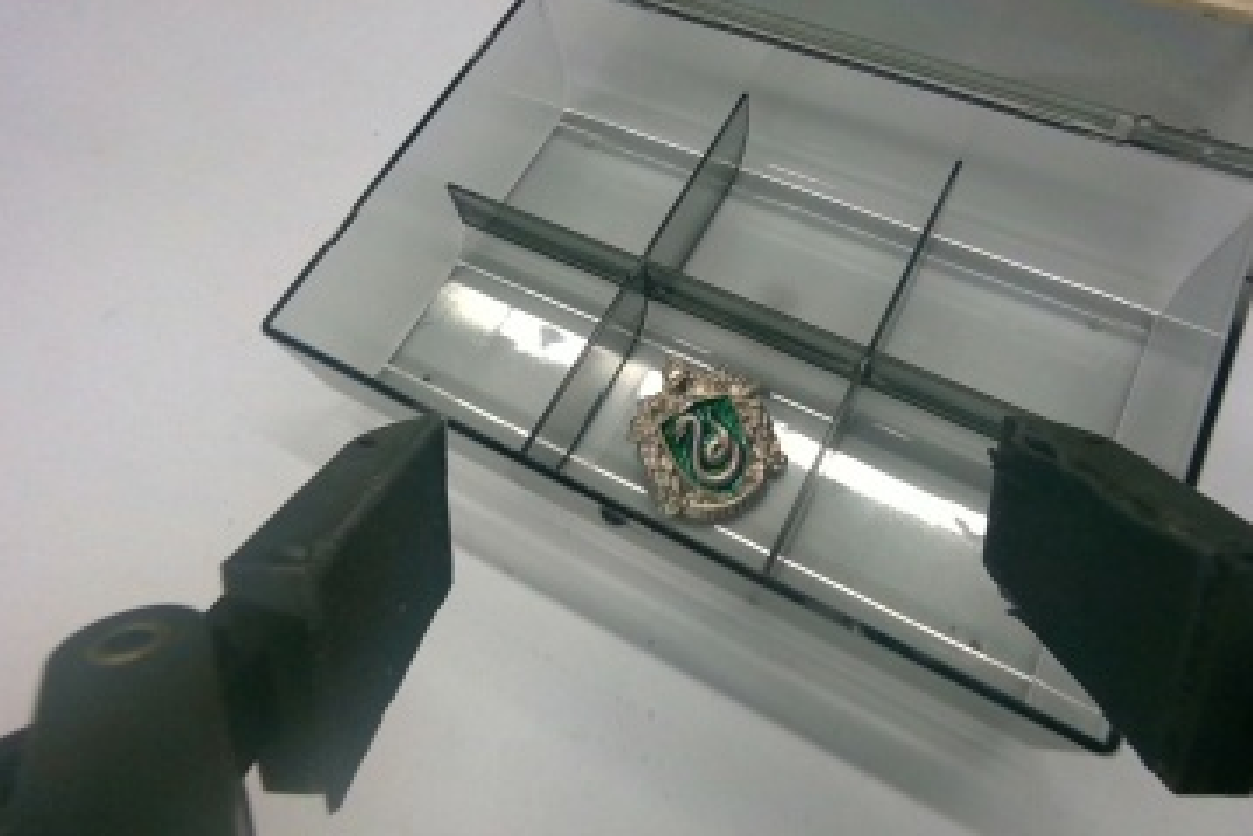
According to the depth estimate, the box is 21 centimeters from the camera.
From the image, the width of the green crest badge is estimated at 3 centimeters.
